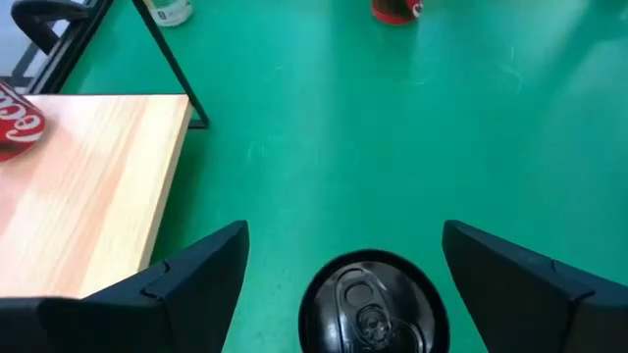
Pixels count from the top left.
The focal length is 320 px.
Q: tool tip to the red Coca-Cola can near (23, 121), distance please
In m, please.
A: 0.326 metres
